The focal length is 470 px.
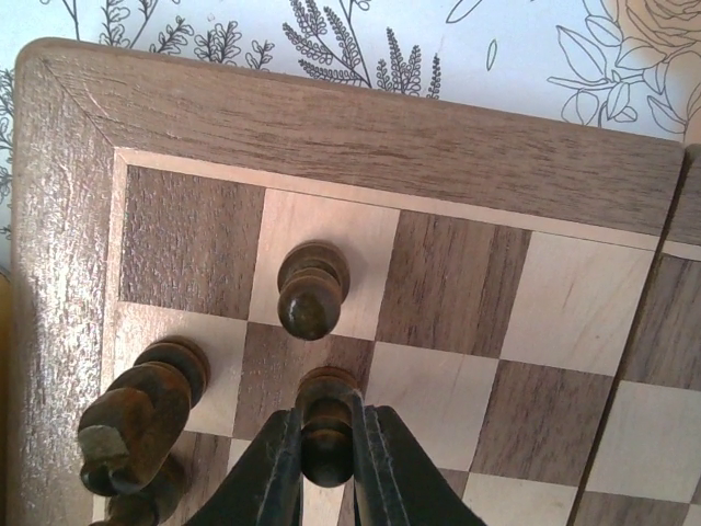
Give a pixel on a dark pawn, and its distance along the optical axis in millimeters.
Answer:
(329, 388), 101 millimeters

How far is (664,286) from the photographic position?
11.0 cm

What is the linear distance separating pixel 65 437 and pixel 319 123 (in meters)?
0.098

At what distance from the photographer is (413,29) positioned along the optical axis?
11.9 centimetres

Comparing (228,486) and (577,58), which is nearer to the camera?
(228,486)

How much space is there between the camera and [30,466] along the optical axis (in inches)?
4.43

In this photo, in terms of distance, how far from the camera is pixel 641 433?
0.118 metres

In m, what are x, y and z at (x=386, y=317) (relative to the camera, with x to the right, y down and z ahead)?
(0.008, 0.012, 0.108)

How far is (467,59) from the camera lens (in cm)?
12.1

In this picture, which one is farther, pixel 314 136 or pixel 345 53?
pixel 345 53

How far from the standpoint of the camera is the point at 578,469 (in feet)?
0.391

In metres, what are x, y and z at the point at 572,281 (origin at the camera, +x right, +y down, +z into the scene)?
(0.050, 0.004, 0.109)

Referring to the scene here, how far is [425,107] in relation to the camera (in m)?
0.099

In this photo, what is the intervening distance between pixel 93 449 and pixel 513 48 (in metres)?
0.128

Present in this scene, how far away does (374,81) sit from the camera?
12.1 cm

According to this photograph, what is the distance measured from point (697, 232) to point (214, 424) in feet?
0.392

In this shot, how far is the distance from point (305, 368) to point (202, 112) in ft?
0.201

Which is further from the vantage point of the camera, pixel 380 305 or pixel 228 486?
pixel 380 305
